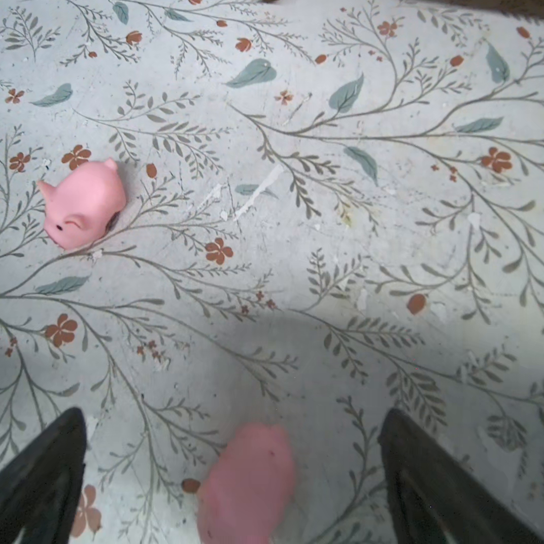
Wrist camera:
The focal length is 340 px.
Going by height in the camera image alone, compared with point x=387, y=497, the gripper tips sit higher.
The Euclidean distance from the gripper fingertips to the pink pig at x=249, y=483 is 5.1 cm.
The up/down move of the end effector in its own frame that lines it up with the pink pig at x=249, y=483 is 4.9 cm down.
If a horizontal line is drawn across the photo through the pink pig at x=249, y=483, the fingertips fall above it.
